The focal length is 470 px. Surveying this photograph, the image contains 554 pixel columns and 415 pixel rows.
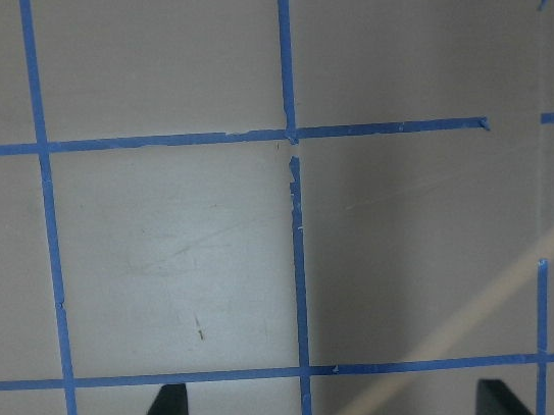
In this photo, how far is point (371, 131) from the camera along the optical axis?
1.480 ft

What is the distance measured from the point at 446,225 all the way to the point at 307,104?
0.179 metres

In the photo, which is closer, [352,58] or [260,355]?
[352,58]

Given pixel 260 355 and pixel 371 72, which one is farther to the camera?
pixel 260 355

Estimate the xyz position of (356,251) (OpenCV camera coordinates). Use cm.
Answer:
(7.8, 4.3, 46.3)

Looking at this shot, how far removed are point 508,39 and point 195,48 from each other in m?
0.292

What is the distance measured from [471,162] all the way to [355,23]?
0.561 ft

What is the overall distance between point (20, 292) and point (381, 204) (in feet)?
1.208

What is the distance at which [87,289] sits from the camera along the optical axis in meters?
0.476

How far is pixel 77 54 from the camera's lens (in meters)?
0.454

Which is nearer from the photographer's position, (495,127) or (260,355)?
(495,127)

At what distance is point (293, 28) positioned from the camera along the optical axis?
0.445 meters

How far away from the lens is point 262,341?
1.560ft

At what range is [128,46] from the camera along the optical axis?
1.482 feet

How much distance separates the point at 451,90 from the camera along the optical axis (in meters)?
0.444

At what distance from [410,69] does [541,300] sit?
0.262 m

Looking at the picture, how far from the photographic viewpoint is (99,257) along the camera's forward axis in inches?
18.59

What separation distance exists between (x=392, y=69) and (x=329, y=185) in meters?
0.123

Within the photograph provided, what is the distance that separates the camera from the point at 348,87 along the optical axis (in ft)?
1.470

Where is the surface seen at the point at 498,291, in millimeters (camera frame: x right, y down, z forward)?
(220, 83, 461)

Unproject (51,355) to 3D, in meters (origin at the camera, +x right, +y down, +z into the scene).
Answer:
(-0.229, 0.151, 0.484)
